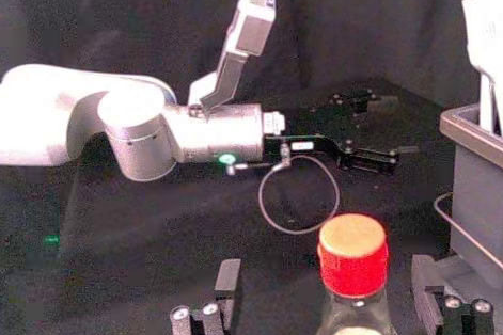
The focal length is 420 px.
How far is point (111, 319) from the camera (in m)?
0.363
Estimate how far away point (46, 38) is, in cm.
71.3
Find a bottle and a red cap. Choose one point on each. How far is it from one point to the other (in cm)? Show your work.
Bottle: pixel (357, 329), depth ≈ 18.6 cm
Red cap: pixel (352, 240), depth ≈ 18.0 cm
Gap in the image plane ≈ 4.2 cm
Depth gap = 18.6 - 18.0 = 0.6 cm
Straight-line distance = √(gap in the image plane² + depth gap²) = √(4.2² + 0.6²) = 4.2 cm
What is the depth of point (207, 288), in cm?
38.7
